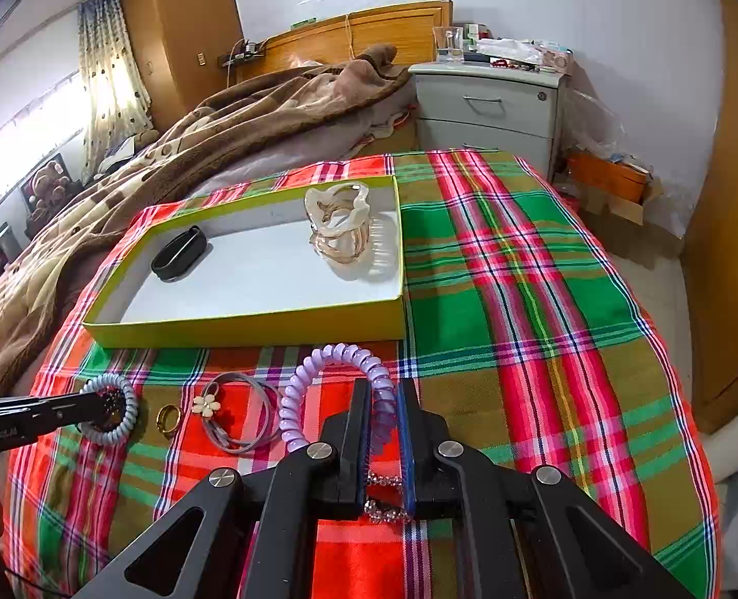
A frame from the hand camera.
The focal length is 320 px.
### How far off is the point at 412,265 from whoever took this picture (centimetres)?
22

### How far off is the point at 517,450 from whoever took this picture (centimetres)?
12

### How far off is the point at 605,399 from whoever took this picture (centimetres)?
13

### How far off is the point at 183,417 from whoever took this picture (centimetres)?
16

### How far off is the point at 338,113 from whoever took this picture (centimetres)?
61

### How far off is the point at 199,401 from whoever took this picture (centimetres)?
15

